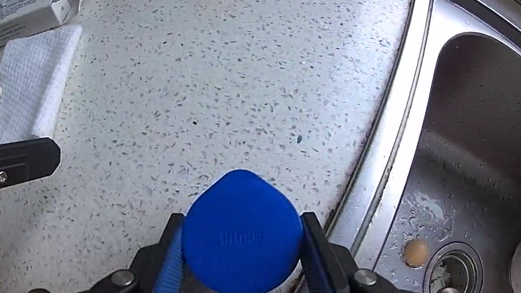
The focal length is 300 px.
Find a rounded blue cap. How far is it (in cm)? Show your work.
Pixel: (242, 234)
Edges: (199, 281), (285, 195)
Apparent span = sqrt((285 - 199)^2 + (281 - 195)^2) = 122 px
True span ≈ 4.2 cm
Distance = focal length * true span / apparent span = 300 * 4.2 / 122 = 10.3 cm
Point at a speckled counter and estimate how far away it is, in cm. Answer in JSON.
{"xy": [222, 65], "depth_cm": 16.8}
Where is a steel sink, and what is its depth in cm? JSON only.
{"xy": [501, 124], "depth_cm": 25.0}
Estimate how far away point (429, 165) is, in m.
0.335
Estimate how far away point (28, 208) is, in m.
0.138
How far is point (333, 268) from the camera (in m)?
0.077
